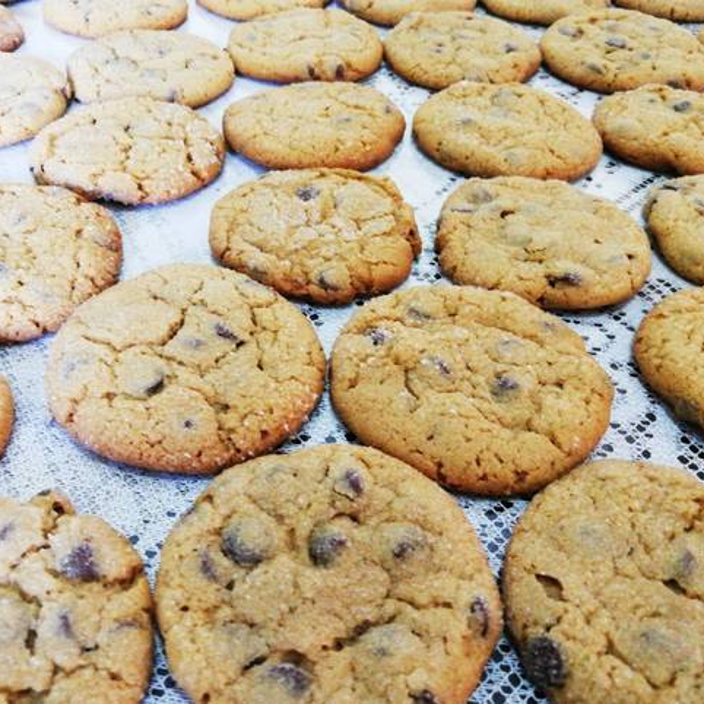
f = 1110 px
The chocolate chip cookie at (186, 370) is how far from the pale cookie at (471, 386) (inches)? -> ~3 inches
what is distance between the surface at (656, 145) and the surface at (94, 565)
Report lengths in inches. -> ~9 inches
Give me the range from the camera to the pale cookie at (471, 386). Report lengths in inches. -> ~11 inches
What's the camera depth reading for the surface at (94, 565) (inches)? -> ~10 inches
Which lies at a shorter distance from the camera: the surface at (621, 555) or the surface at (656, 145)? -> the surface at (621, 555)
